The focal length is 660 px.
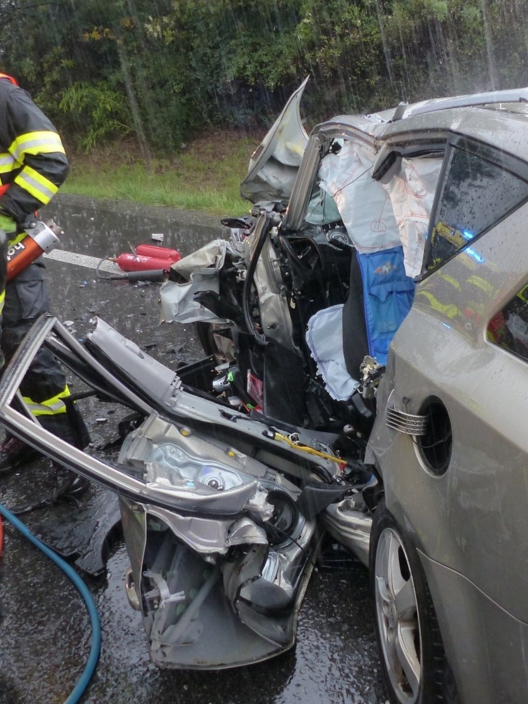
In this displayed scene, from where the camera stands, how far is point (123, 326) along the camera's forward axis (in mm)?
5207

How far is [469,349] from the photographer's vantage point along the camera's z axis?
5.27 ft

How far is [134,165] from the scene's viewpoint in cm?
1322

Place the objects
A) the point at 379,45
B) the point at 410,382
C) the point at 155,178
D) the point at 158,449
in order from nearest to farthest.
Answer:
the point at 410,382 < the point at 158,449 < the point at 379,45 < the point at 155,178

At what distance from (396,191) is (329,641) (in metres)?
1.66

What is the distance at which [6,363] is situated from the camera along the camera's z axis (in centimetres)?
325

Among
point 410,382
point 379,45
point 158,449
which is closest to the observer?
point 410,382

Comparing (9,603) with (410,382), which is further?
(9,603)

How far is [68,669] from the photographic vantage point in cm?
230

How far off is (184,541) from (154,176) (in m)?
10.9

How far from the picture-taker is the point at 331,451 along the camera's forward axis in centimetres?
282

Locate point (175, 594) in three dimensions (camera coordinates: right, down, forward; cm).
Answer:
(-27, 74, 200)

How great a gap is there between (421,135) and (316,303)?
1167 millimetres

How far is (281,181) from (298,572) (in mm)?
2283

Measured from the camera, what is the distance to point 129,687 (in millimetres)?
2189

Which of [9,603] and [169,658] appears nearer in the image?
[169,658]

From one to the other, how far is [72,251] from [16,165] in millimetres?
4273

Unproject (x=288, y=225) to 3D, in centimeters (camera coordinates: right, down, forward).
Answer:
(12, -63, 325)

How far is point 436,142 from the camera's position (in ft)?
6.96

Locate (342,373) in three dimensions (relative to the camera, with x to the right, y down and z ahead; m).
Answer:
(0.36, 0.10, 3.00)

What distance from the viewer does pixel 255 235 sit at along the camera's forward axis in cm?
328

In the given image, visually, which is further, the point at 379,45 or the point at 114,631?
the point at 379,45

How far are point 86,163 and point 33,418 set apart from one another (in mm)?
13133
